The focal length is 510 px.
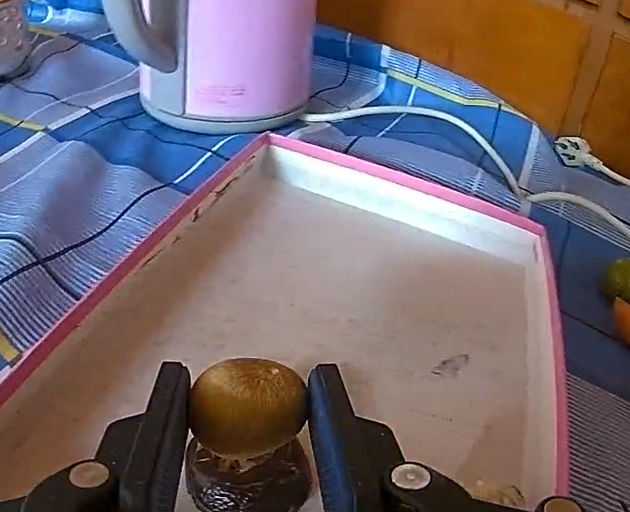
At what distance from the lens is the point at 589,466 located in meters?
0.20

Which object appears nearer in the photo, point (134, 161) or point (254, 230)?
point (254, 230)

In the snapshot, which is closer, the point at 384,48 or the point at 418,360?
the point at 418,360

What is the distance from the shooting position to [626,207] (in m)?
0.40

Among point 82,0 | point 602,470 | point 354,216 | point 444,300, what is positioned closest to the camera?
point 602,470

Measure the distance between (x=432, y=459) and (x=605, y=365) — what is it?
0.14m

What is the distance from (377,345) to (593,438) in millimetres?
123

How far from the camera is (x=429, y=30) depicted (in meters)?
0.49

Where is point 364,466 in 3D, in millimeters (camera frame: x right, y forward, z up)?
(10, 86, -38)

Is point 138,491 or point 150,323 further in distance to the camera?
point 150,323

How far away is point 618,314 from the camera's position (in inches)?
10.85

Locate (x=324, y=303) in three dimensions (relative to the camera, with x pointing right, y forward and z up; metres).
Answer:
(0.005, 0.249, -0.023)

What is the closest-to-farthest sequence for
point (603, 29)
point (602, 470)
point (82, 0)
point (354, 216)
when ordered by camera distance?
point (602, 470), point (354, 216), point (603, 29), point (82, 0)

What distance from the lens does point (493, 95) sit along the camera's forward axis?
19.36 inches

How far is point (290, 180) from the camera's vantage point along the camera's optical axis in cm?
32.7

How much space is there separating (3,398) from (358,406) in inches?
5.33

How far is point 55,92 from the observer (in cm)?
40.6

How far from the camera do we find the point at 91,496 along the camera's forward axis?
69 mm

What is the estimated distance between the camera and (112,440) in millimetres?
88

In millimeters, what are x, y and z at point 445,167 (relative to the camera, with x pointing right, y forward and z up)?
(97, 364, 64)

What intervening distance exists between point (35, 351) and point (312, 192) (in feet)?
0.68

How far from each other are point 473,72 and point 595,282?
275mm

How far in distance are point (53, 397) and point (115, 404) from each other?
0.02 metres
